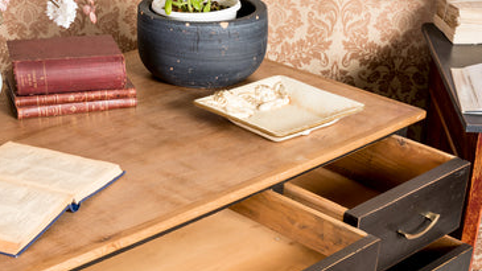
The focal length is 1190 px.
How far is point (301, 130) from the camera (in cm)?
207.2
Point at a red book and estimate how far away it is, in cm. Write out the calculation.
Location: (68, 95)
Opposite edges: (9, 95), (136, 93)
Size in the image = sqrt((136 - 9)^2 + (95 - 93)^2) = 127 px
Physical size: about 22.8 cm
Depth = focal length * physical size / size in the image = 1190 * 22.8 / 127 = 213.6 cm
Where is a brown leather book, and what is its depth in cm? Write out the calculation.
Location: (66, 64)
Opposite edges: (12, 65), (124, 64)
Size in the image = sqrt((124 - 12)^2 + (65 - 64)^2) = 112 px
Physical size: about 20.1 cm
Depth = focal length * physical size / size in the image = 1190 * 20.1 / 112 = 213.6 cm
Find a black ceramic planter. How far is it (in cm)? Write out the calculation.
Location: (204, 45)
Opposite edges: (139, 49), (266, 42)
Size in the image = sqrt((266 - 139)^2 + (49 - 42)^2) = 127 px
Physical size: about 23.5 cm
Depth = focal length * physical size / size in the image = 1190 * 23.5 / 127 = 220.2 cm
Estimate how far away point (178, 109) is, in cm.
217.6
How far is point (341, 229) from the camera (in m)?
1.960
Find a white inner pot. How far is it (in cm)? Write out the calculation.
Location: (201, 16)
Opposite edges: (152, 9), (238, 9)
Size in the image = 238 - 152 = 86 px
Physical size: about 16.3 cm
Depth = focal length * physical size / size in the image = 1190 * 16.3 / 86 = 225.5 cm
